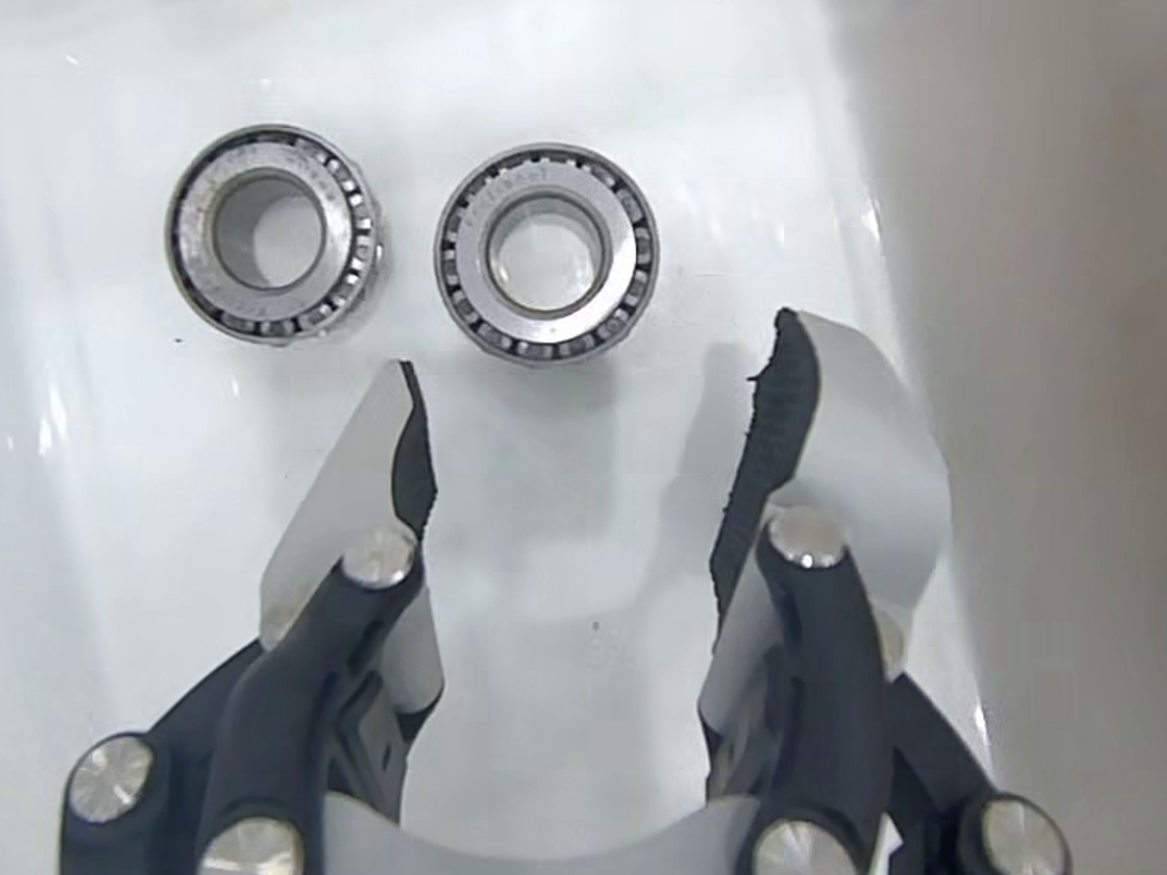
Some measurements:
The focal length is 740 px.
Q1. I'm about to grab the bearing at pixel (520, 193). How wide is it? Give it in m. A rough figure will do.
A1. Approximately 0.04 m.

